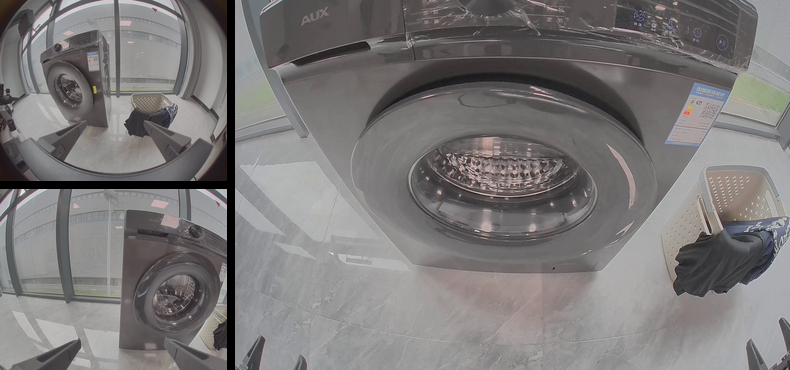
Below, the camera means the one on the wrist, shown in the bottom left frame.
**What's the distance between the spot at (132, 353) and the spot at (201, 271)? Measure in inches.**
26.8

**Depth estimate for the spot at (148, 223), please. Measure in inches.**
11.8

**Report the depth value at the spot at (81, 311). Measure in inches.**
40.5

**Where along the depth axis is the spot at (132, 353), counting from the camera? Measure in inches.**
19.9

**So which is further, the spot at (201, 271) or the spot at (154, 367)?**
spot at (154, 367)

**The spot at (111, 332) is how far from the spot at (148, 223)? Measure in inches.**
32.2

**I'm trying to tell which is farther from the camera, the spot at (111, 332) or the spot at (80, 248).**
spot at (80, 248)

